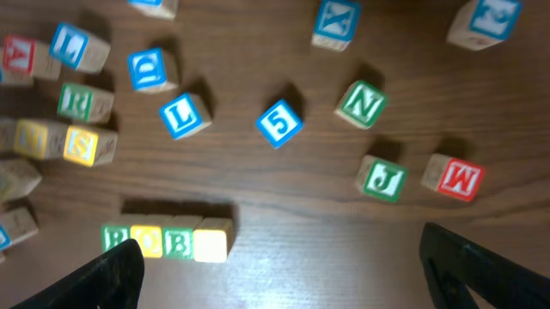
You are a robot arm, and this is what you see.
If the yellow cube at (x=146, y=234) started tipping sideways toward the B-sided cube at (x=485, y=18), which side of the yellow cube at (x=146, y=234), right or left as the camera sees it, would need a brace?
right
If the photo were rotated 90 degrees clockwise, would the B-sided cube at (x=485, y=18) appear above or below the yellow cube at (x=146, y=234)?
below
